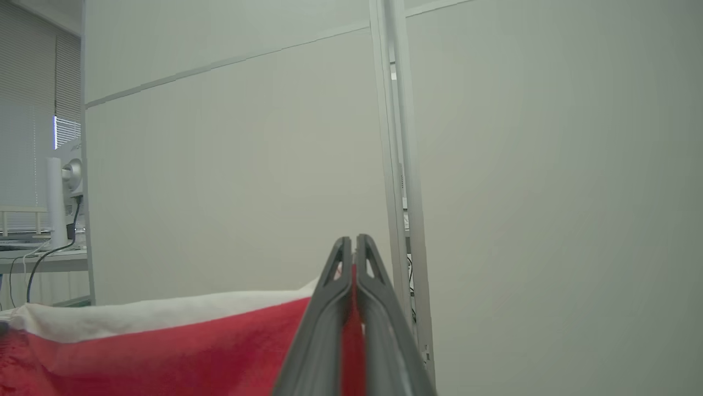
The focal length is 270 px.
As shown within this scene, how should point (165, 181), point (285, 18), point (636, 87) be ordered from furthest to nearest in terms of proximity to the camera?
point (165, 181), point (285, 18), point (636, 87)

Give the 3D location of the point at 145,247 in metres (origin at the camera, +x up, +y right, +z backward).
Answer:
(-0.085, -0.630, -0.819)

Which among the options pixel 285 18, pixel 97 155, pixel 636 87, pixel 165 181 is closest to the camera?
pixel 636 87

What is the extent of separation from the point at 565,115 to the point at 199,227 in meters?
0.925

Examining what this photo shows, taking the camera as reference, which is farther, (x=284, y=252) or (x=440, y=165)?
(x=284, y=252)

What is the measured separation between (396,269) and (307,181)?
307 millimetres

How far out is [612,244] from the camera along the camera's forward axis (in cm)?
50.1

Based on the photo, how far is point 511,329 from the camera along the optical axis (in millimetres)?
549

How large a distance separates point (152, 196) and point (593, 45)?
3.796 feet

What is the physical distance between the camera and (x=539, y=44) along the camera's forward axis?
538mm

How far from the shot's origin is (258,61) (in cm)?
71.4

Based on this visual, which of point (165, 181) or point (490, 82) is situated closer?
point (490, 82)

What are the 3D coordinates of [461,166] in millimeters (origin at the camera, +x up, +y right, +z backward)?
(114, 238, -584)

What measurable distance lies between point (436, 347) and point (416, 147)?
447 millimetres

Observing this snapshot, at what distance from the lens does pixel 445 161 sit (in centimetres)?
59.4

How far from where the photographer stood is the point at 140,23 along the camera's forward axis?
0.828 metres

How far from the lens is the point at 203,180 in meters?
0.766

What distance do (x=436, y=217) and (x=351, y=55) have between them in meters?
0.437

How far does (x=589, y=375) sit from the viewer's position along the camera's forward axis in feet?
1.652

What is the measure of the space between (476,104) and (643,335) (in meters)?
0.552

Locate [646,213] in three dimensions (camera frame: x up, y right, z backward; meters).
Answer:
(0.012, 0.554, -0.484)

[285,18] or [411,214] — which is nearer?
[411,214]

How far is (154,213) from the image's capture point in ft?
2.666
